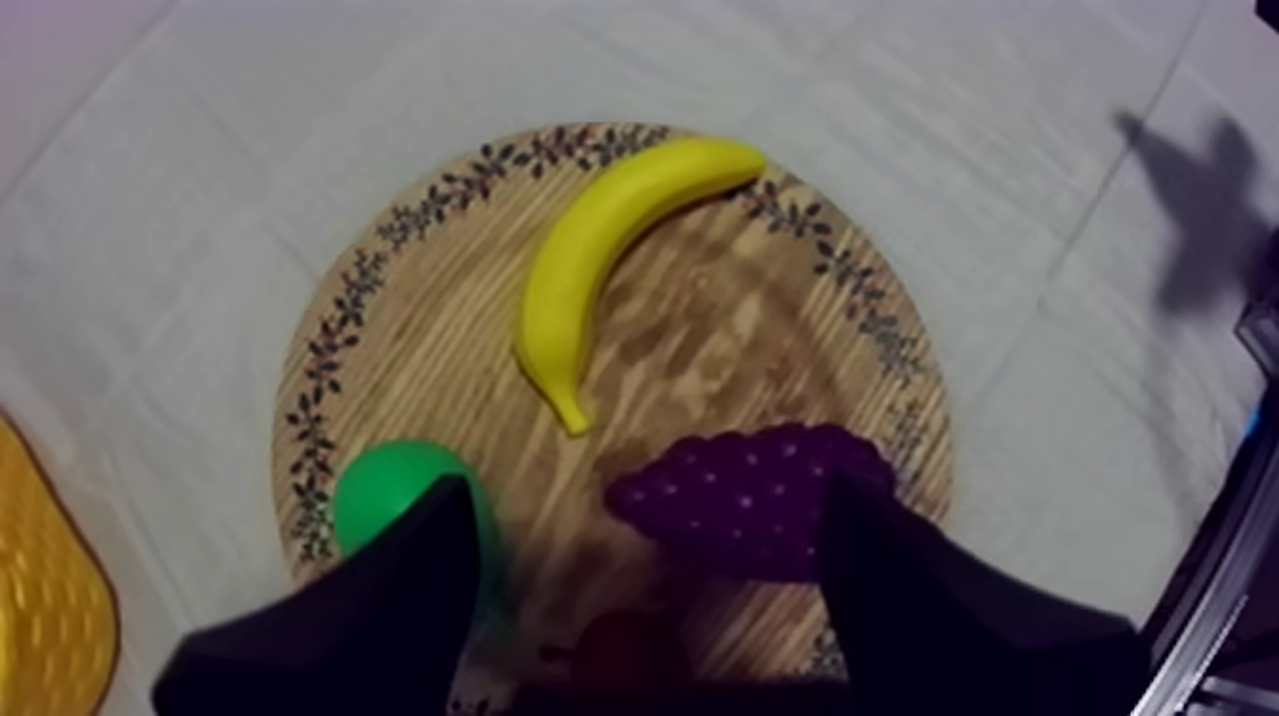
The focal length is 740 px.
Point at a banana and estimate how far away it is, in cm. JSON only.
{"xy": [695, 168], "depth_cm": 33.6}
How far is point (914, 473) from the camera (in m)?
0.325
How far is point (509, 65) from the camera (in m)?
0.396
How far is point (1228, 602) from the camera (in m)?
0.305
